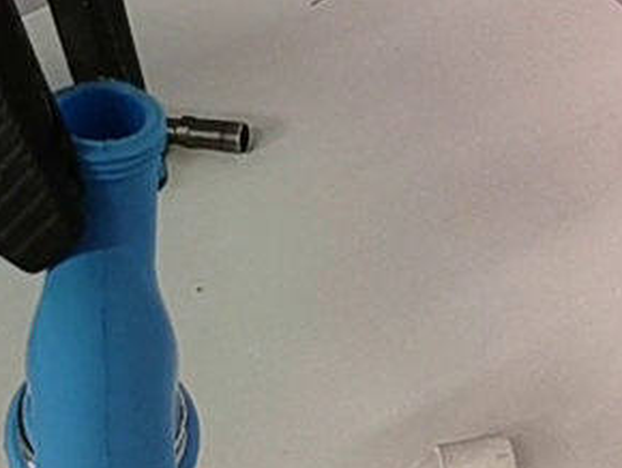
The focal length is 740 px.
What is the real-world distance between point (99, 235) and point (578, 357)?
1.050 ft

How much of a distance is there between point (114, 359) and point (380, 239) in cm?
33.5

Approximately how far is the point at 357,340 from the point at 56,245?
0.975ft

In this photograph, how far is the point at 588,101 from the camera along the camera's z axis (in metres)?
0.463

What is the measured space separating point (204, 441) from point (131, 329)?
0.929ft

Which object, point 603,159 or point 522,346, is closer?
point 522,346

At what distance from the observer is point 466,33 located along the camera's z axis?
0.511 metres

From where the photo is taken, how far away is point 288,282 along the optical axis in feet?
1.347

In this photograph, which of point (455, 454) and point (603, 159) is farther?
point (603, 159)

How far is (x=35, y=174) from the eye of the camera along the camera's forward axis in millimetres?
95

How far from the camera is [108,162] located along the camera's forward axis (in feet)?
0.337

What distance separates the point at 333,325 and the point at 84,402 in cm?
30.9

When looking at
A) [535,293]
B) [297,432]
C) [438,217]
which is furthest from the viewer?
[438,217]

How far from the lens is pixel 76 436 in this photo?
0.281 ft

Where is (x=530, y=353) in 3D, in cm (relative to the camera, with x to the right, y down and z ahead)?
(11.5, 6.0, 37.1)

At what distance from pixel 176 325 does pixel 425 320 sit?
0.445 ft

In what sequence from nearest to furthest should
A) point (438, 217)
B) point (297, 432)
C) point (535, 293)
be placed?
point (297, 432) → point (535, 293) → point (438, 217)

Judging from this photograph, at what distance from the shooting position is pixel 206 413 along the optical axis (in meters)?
0.371

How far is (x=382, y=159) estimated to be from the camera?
453mm

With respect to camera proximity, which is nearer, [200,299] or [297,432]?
[297,432]

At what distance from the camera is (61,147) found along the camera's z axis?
0.321 feet

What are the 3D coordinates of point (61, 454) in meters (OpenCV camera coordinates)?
(-0.030, 0.028, 0.085)

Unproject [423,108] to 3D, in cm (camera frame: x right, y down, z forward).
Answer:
(7.4, -8.0, 47.4)
